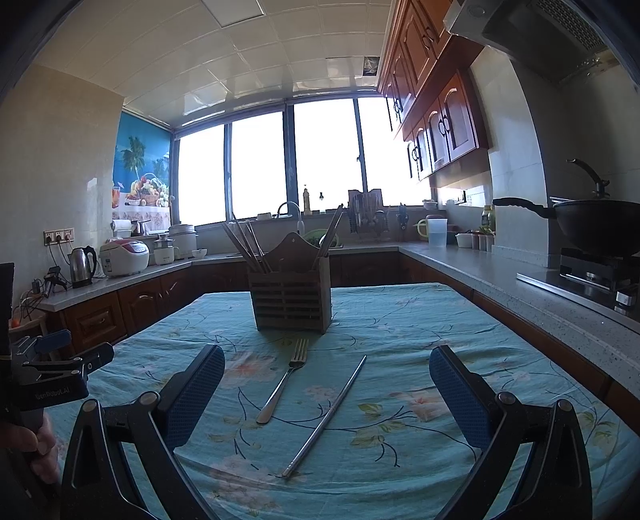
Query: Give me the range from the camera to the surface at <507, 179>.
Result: 70.8 cm
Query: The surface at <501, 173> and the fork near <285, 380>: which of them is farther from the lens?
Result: the surface at <501, 173>
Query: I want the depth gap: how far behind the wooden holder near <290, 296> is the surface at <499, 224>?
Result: 40.4 cm
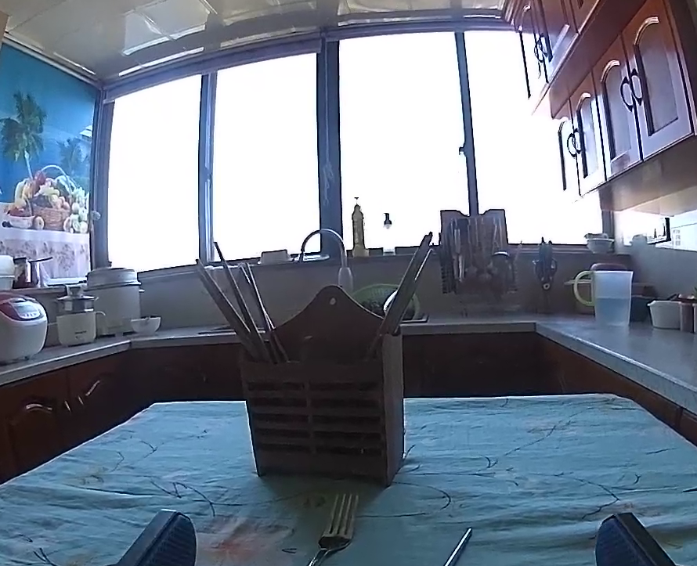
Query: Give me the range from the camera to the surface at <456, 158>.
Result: 214.7 cm
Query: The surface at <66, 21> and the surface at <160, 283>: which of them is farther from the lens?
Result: the surface at <160, 283>
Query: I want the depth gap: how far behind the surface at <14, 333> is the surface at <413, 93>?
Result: 101.9 cm
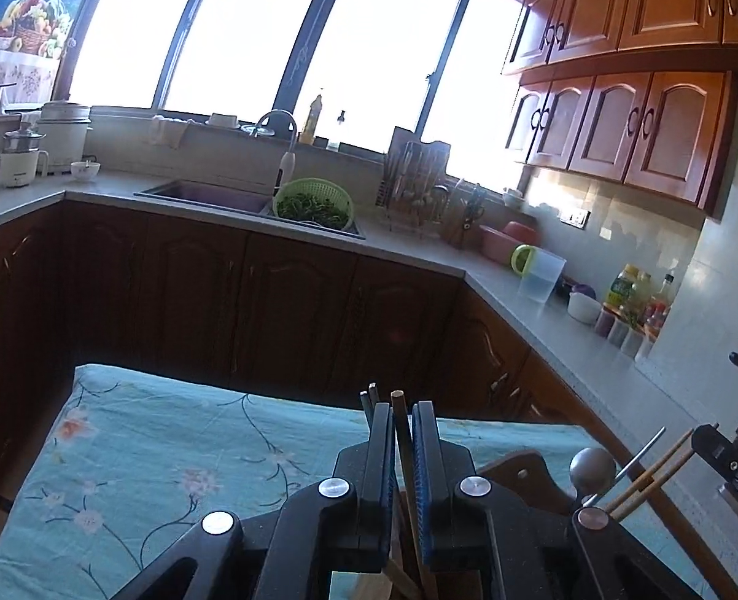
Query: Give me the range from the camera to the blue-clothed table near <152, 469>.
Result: 28.7 cm
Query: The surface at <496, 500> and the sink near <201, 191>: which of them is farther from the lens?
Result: the sink near <201, 191>
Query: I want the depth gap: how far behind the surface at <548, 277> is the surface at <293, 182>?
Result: 25.0 cm
